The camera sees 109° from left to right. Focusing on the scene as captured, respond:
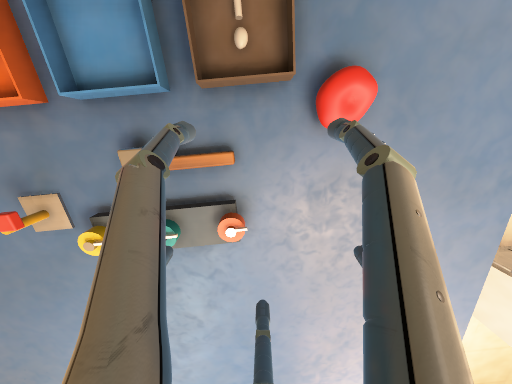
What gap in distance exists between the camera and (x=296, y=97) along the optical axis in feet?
0.973

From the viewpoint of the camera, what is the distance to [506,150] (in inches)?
13.34

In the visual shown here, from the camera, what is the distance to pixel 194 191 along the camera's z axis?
0.339 meters

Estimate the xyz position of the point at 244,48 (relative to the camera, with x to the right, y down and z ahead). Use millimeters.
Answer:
(-17, -213, 270)

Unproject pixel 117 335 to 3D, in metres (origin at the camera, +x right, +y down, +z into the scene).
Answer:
(-0.024, 0.025, 0.032)

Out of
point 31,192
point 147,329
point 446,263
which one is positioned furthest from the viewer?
point 446,263

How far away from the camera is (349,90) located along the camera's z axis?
257 mm

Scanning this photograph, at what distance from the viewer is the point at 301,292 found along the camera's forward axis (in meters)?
0.427

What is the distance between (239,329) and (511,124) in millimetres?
693

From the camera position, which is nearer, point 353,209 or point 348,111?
point 348,111

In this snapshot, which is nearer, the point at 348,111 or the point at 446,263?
the point at 348,111

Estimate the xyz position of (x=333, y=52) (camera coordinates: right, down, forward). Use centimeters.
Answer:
(11.9, -21.4, 27.9)

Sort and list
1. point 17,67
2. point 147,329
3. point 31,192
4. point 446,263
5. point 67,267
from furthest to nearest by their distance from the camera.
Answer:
point 446,263 → point 67,267 → point 31,192 → point 17,67 → point 147,329

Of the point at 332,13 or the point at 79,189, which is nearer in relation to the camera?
the point at 332,13

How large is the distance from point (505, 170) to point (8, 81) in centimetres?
86.3

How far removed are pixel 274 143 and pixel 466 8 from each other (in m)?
0.338

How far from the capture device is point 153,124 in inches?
11.83

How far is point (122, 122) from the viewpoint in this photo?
0.977ft

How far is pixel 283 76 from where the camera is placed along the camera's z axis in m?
0.263

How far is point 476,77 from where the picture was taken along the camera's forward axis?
11.73 inches

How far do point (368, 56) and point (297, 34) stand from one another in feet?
0.381

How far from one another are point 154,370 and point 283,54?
346 millimetres

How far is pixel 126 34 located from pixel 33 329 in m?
0.667
